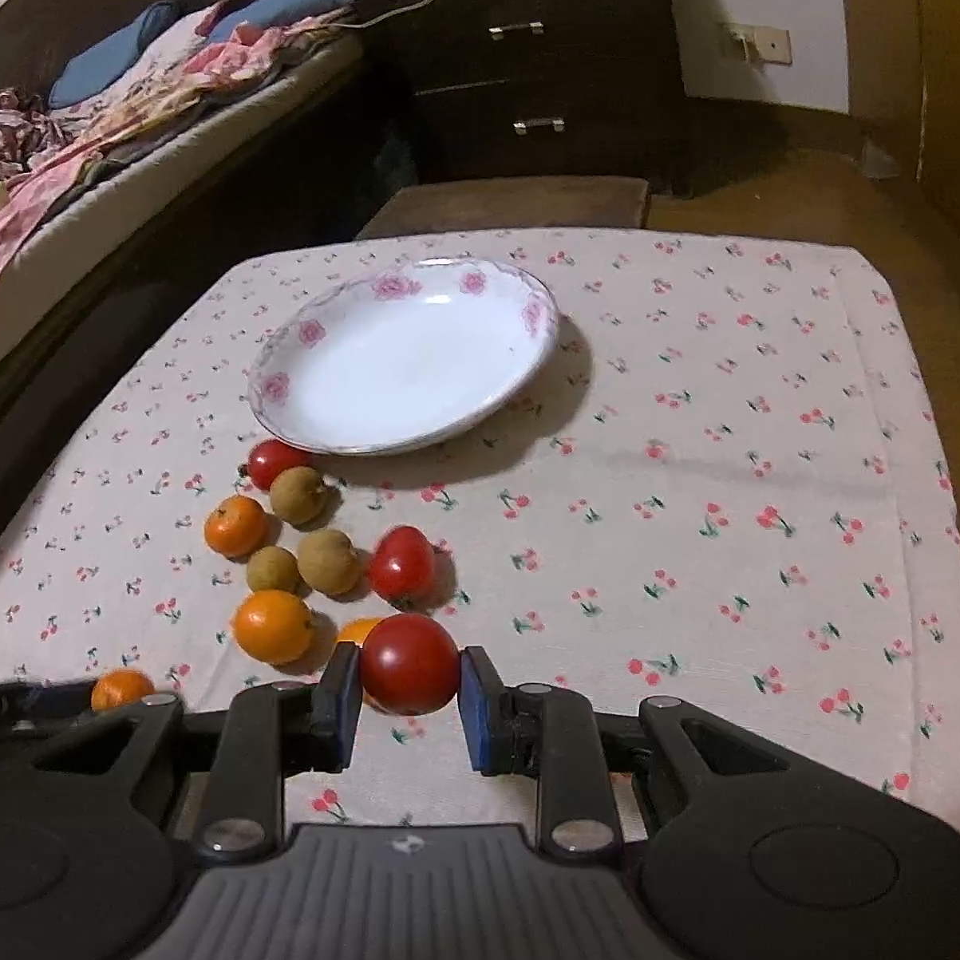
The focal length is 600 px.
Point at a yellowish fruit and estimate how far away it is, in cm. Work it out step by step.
Pixel: (270, 570)
Opposite edges: (247, 567), (298, 570)
Size in the image = sqrt((298 - 247)^2 + (570 - 567)^2) = 51 px
Actual size ≈ 2.5 cm
Depth = focal length * actual size / size in the image = 600 * 2.5 / 51 = 29.4 cm
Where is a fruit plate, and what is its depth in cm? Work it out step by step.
Pixel: (412, 353)
Opposite edges: (252, 407), (556, 308)
Size in the image = sqrt((556 - 252)^2 + (407 - 308)^2) = 320 px
Actual size ≈ 18.2 cm
Depth = focal length * actual size / size in the image = 600 * 18.2 / 320 = 34.1 cm
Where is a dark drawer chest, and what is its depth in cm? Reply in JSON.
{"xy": [527, 69], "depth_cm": 81.8}
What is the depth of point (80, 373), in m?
0.470
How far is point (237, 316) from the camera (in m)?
0.485
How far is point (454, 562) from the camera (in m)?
0.271
